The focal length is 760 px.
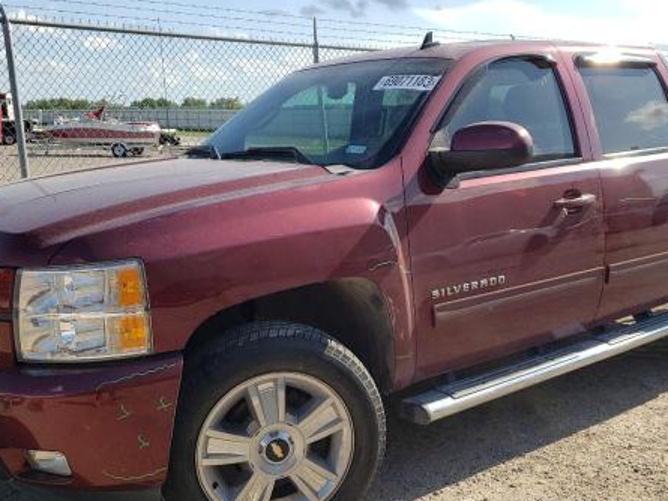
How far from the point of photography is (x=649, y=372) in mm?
4658

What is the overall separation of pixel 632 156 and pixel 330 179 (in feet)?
6.14

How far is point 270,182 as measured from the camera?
2.91 meters

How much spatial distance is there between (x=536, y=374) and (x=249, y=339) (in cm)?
147

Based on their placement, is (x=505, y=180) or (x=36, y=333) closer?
(x=36, y=333)

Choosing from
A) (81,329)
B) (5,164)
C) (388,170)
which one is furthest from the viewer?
(5,164)

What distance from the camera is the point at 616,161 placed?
380cm

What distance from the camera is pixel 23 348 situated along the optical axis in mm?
2470

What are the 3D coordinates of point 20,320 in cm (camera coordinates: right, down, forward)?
(-100, 22, 245)

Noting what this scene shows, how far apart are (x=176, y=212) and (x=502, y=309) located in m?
1.54

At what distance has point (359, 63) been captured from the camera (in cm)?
392

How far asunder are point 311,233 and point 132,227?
2.02ft

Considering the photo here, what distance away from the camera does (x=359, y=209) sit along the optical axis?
2864mm

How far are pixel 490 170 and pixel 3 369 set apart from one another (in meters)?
2.02

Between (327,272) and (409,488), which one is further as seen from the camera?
(409,488)

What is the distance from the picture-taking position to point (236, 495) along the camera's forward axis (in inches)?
107

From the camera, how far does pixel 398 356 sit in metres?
3.05

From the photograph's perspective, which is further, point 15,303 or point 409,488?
point 409,488

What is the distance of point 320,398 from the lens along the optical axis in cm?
281

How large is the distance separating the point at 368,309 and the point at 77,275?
43.9 inches

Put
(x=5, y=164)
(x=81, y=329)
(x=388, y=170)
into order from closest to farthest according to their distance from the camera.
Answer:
(x=81, y=329), (x=388, y=170), (x=5, y=164)

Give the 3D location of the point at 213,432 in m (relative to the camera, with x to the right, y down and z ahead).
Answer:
(-0.42, 0.64, 2.64)

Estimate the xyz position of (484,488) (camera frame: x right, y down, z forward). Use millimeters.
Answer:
(659, 1044, 3266)
